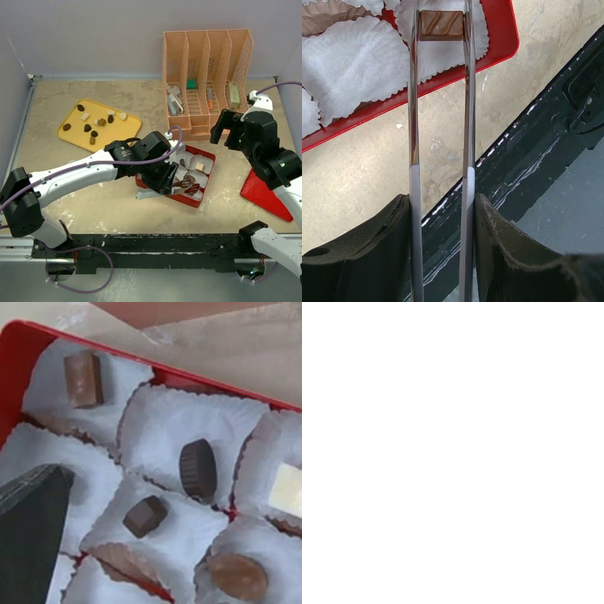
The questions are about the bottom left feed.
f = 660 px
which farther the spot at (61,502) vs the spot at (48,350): spot at (48,350)
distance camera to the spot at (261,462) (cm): 40.2
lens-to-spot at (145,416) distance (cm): 43.6
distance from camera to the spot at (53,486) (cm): 14.6
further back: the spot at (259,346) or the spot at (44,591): spot at (259,346)
